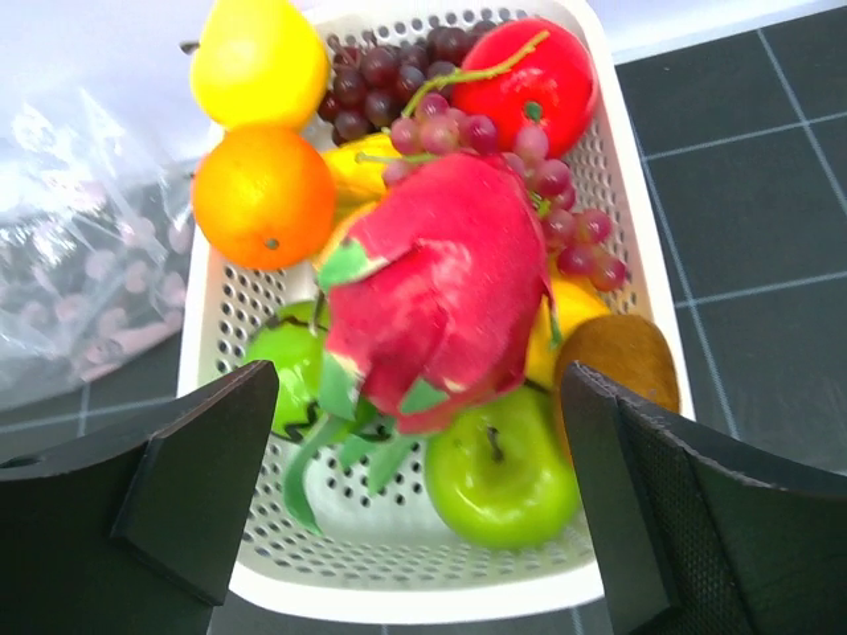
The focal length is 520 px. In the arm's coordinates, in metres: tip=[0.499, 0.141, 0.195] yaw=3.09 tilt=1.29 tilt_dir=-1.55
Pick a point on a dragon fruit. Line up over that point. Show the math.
Dragon fruit: at (433, 283)
Going straight down, the gripper lands at: (466, 438)
Error right in the picture ≈ 0.001 m
Error up in the picture ≈ 0.042 m
Picture right, in the arm's axes = (cos(yaw), sin(yaw)) = (cos(3.09), sin(3.09)) = (-0.999, 0.052)
Picture up, in the arm's axes = (-sin(yaw), cos(yaw)) = (-0.052, -0.999)
Move = error right × picture right + error up × picture up = 0.001 × (-0.999, 0.052) + 0.042 × (-0.052, -0.999) = (-0.003, -0.042) m
Target = tip + move = (0.499, 0.141) + (-0.003, -0.042) = (0.496, 0.099) m
Distance to move = √((-0.003)² + (-0.042)²) = 0.042 m
Lined up to begin with (within 0.02 m)? 0.042 ≥ 0.02, so no
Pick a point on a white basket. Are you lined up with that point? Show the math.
White basket: at (389, 565)
Going straight down, the gripper lands at: (466, 438)
Error right in the picture ≈ -0.042 m
Error up in the picture ≈ -0.054 m
Picture right, in the arm's axes = (cos(yaw), sin(yaw)) = (cos(3.09), sin(3.09)) = (-0.999, 0.052)
Picture up, in the arm's axes = (-sin(yaw), cos(yaw)) = (-0.052, -0.999)
Move = error right × picture right + error up × picture up = -0.042 × (-0.999, 0.052) + (-0.054) × (-0.052, -0.999) = (0.045, 0.052) m
Target = tip + move = (0.499, 0.141) + (0.045, 0.052) = (0.544, 0.193) m
Distance to move = √(0.045² + 0.052²) = 0.069 m
Lined up (within 0.02 m)? 0.069 ≥ 0.02, so no
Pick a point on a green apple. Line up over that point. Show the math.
Green apple: at (500, 482)
Going straight down, the gripper lands at: (466, 438)
Error right in the picture ≈ 0.014 m
Error up in the picture ≈ -0.018 m
Picture right, in the arm's axes = (cos(yaw), sin(yaw)) = (cos(3.09), sin(3.09)) = (-0.999, 0.052)
Picture up, in the arm's axes = (-sin(yaw), cos(yaw)) = (-0.052, -0.999)
Move = error right × picture right + error up × picture up = 0.014 × (-0.999, 0.052) + (-0.018) × (-0.052, -0.999) = (-0.013, 0.019) m
Target = tip + move = (0.499, 0.141) + (-0.013, 0.019) = (0.486, 0.160) m
Distance to move = √((-0.013)² + 0.019²) = 0.023 m
Lined up to begin with (within 0.02 m)? 0.023 ≥ 0.02, so no
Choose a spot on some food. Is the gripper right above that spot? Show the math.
Food: at (262, 191)
Going straight down, the gripper lands at: (466, 438)
Error right in the picture ≈ -0.090 m
Error up in the picture ≈ 0.114 m
Picture right, in the arm's axes = (cos(yaw), sin(yaw)) = (cos(3.09), sin(3.09)) = (-0.999, 0.052)
Picture up, in the arm's axes = (-sin(yaw), cos(yaw)) = (-0.052, -0.999)
Move = error right × picture right + error up × picture up = -0.090 × (-0.999, 0.052) + 0.114 × (-0.052, -0.999) = (0.084, -0.119) m
Target = tip + move = (0.499, 0.141) + (0.084, -0.119) = (0.583, 0.022) m
Distance to move = √(0.084² + (-0.119)²) = 0.146 m
Lined up (within 0.02 m)? 0.146 ≥ 0.02, so no
